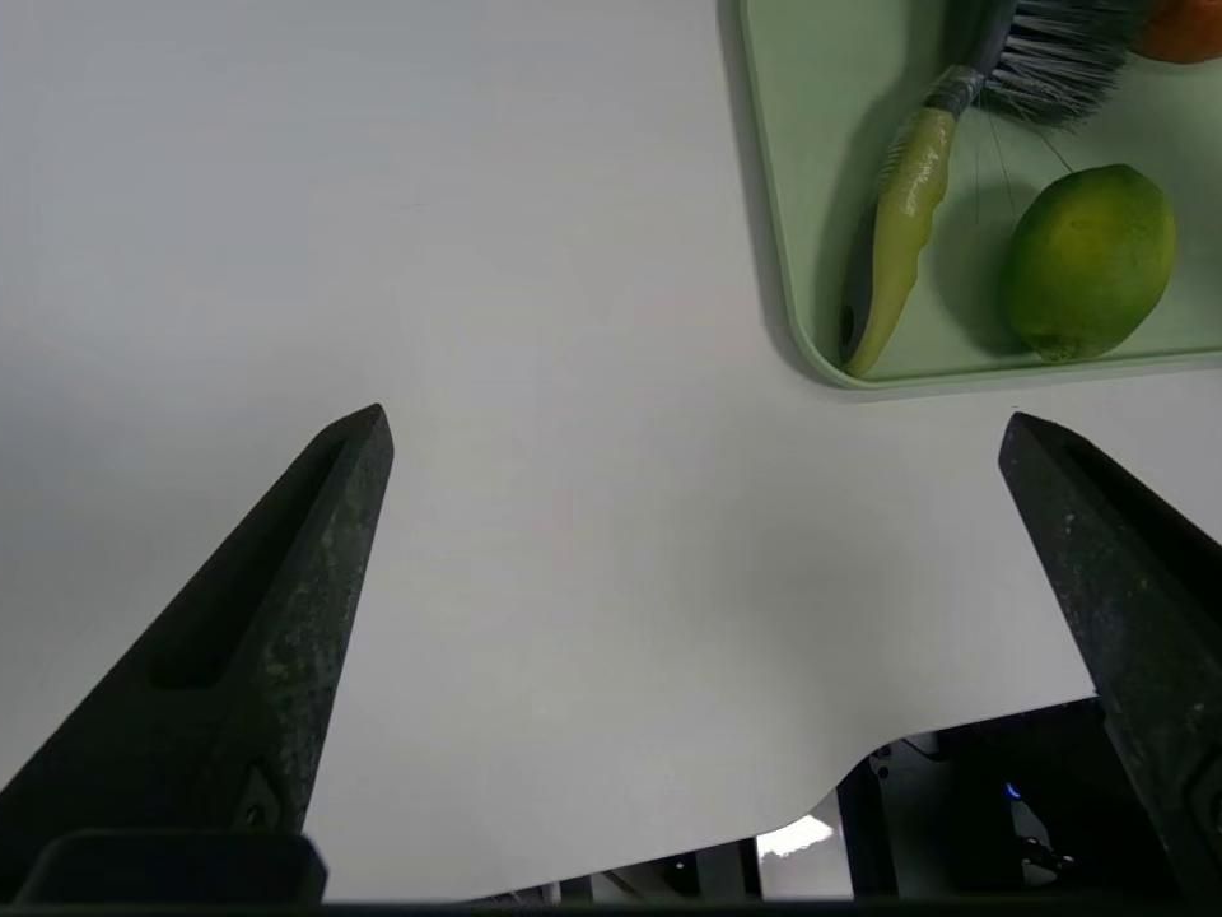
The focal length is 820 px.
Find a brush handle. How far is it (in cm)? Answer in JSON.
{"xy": [919, 154], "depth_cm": 33.5}
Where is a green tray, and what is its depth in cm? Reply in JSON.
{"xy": [845, 59], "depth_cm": 37.0}
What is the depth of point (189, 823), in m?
0.065
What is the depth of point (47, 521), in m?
0.276
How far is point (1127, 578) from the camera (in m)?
0.096
